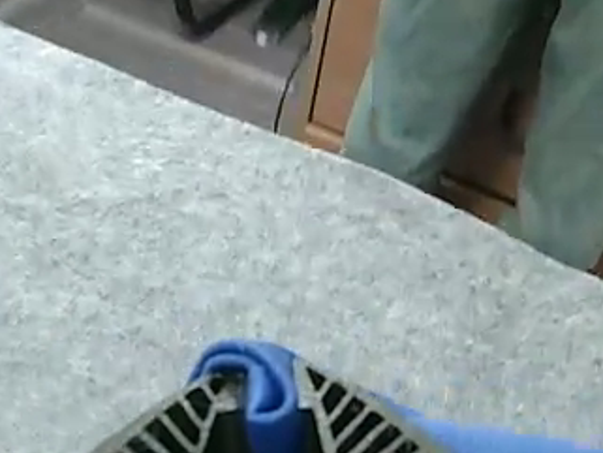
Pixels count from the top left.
The surface at (188, 27) is how far from the camera, in mm? Leave out the unit.
Answer:
1707
How far off is the surface at (436, 4) from whoever took this picture, in mm? Leave out the unit.
Answer:
792
Camera-to-surface at (504, 136) range, in mm? Leave out the unit.
Answer:
977
Judging from the image, how far is the surface at (357, 205) from the surface at (188, 27), in mm? Leave out the unit.
Answer:
1435
What's the range from the camera to the surface at (333, 367), in mm? Leave out the unit.
Answer:
293
How far is the surface at (357, 205) from me, looking through this camera, in mm? Leave out the unit.
Answer:
347
What's farther from the viewpoint: the surface at (588, 314) or the surface at (555, 17)?
Answer:
surface at (555, 17)
